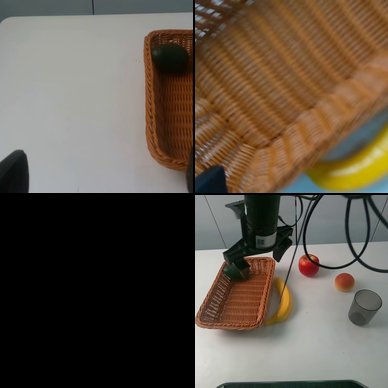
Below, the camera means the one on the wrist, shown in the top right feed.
gripper advance to level with the basket at column 323, row 113 (centimetres) = 12.1
